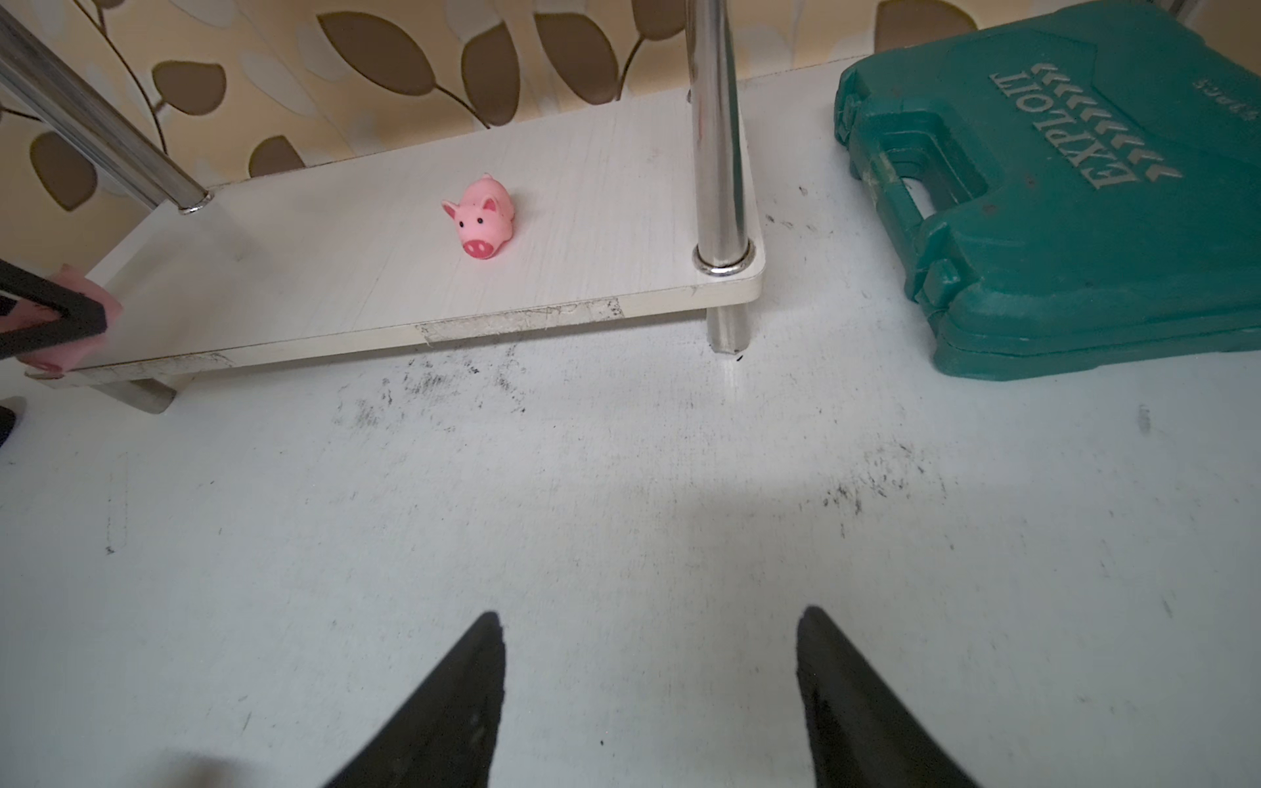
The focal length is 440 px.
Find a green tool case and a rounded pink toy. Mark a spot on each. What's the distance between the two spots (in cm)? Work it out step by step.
Green tool case: at (1074, 127), depth ≈ 23.2 cm
Rounded pink toy: at (483, 215), depth ≈ 26.5 cm
Difference in the image plane ≈ 32.5 cm
Depth difference = 26.5 - 23.2 = 3.3 cm
Straight-line distance = √(difference in the image plane² + depth difference²) = √(32.5² + 3.3²) = 32.7 cm
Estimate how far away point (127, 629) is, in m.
0.265
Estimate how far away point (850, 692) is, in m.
0.072
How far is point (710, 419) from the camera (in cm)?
25.8
